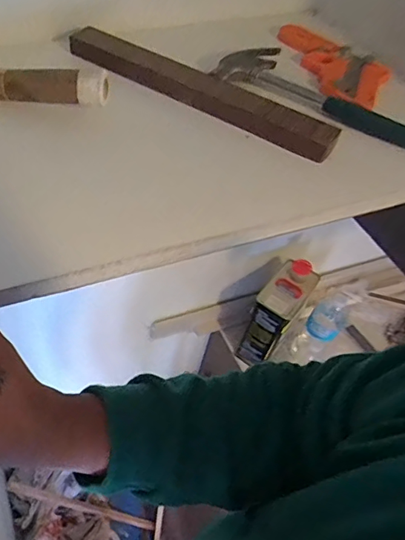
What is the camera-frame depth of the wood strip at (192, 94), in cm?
49.5
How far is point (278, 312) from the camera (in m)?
1.097
